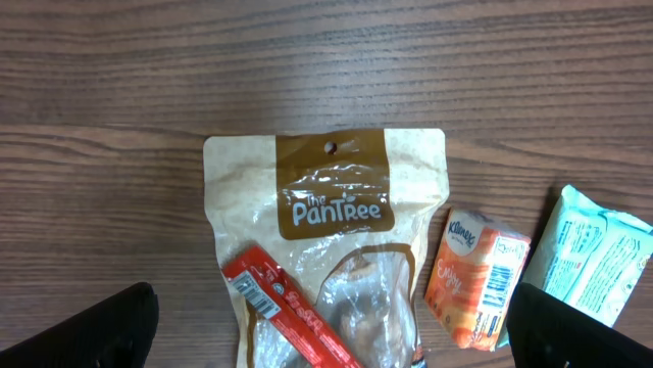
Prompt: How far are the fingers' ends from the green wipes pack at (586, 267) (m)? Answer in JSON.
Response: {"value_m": 0.228}

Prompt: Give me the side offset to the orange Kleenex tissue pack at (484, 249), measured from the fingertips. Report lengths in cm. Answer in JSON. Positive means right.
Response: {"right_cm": 9.0}

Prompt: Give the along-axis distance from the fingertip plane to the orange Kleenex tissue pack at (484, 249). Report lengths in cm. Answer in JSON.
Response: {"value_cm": 8.4}

